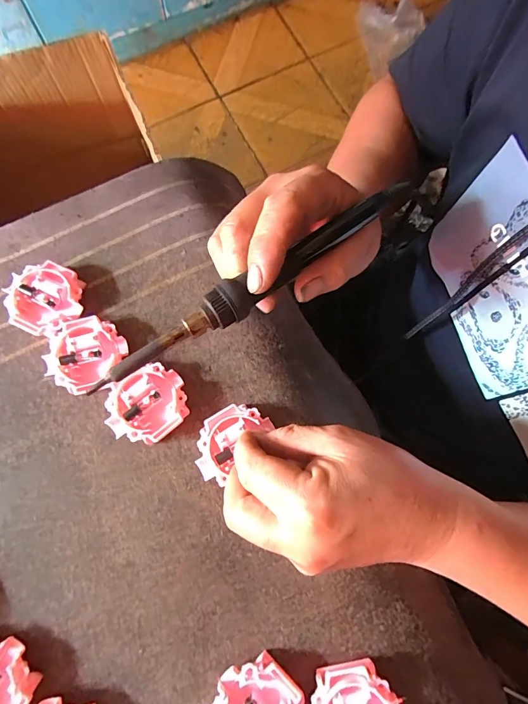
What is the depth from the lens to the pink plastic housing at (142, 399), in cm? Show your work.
Edge pixels: (110, 428), (183, 380)
Real size across the line of sight ~ 6.1 cm
Size in pixels = sqrt((183 - 110)**2 + (428 - 380)**2) = 87 px
Focal length ~ 380 px
Depth = focal length * real size / size in pixels = 380 * 6.1 / 87 = 26.6 cm
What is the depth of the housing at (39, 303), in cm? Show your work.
Edge pixels: (2, 290), (83, 290)
Real size across the line of sight ~ 6.0 cm
Size in pixels = 83 - 2 = 81 px
Depth = focal length * real size / size in pixels = 380 * 6.0 / 81 = 28.1 cm
